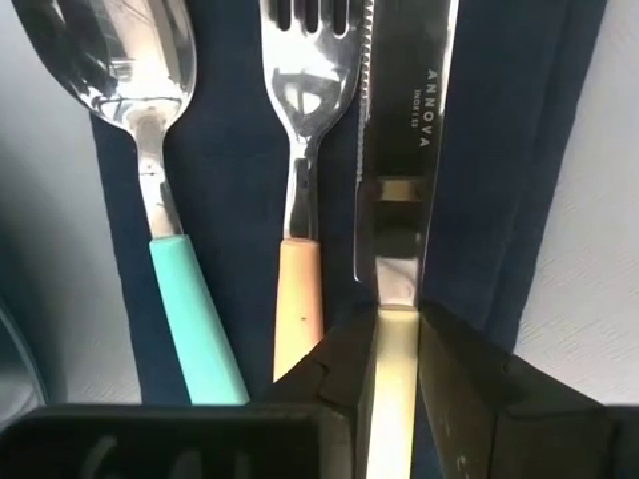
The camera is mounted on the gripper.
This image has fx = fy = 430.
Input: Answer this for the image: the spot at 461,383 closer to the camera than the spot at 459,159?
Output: yes
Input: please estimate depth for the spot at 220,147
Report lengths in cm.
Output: roughly 11.0 centimetres
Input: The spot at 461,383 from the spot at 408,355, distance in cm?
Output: roughly 2.5 centimetres
